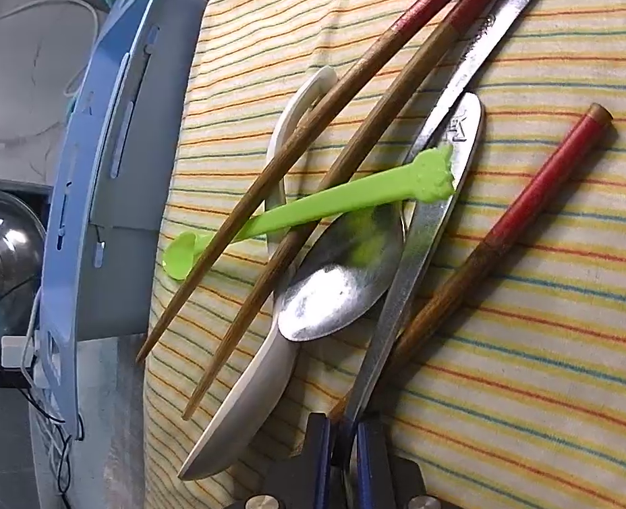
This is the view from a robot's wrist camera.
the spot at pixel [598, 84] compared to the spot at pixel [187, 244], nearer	the spot at pixel [598, 84]
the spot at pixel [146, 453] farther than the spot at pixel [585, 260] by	144 millimetres
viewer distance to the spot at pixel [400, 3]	136 millimetres
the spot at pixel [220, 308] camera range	186 millimetres
